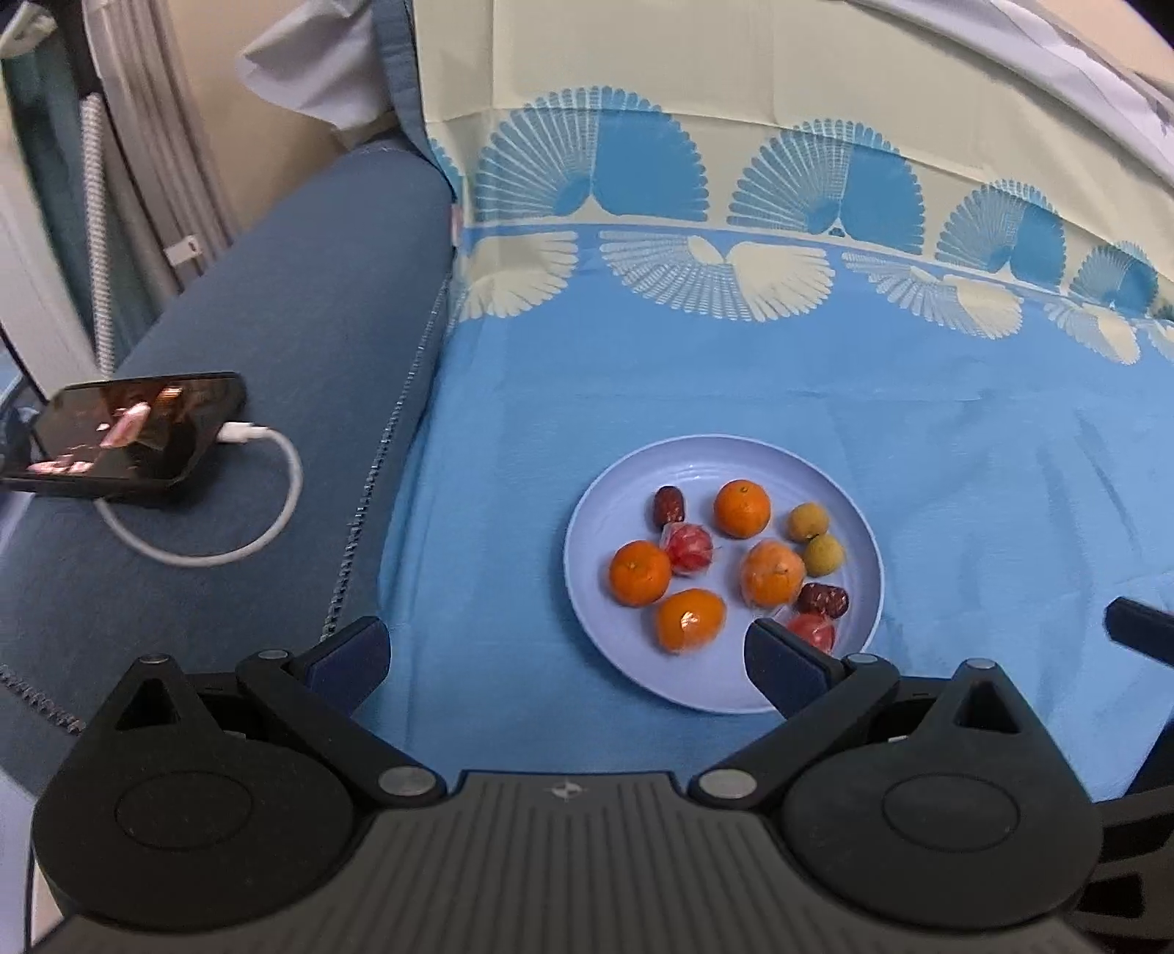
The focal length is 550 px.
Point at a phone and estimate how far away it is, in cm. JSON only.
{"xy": [136, 435], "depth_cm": 20.0}
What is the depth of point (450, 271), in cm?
53.8
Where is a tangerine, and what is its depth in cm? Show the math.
Position in the image: (642, 571)
Endpoints: (639, 540), (639, 605)
Apparent size = 605 - 540 = 65 px
Real size: about 3.8 cm
Depth = focal length * real size / apparent size = 550 * 3.8 / 65 = 32.2 cm
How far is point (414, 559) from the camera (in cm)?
34.7
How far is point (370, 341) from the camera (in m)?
0.36
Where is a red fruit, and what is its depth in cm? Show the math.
Position in the image: (687, 544)
Endpoints: (687, 523), (687, 575)
Apparent size = 575 - 523 = 52 px
Real size: about 3.1 cm
Depth = focal length * real size / apparent size = 550 * 3.1 / 52 = 32.8 cm
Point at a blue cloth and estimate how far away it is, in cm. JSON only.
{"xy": [1009, 472], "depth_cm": 36.7}
